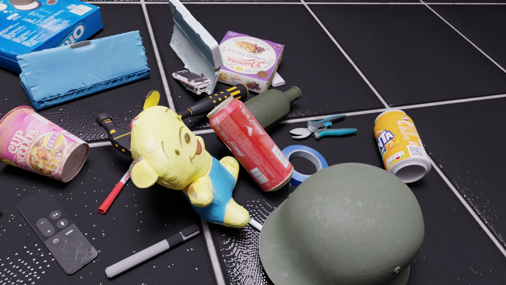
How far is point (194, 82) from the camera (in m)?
0.749
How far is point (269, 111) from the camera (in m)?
0.690
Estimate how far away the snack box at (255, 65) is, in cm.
84.0
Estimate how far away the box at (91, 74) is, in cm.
70.9
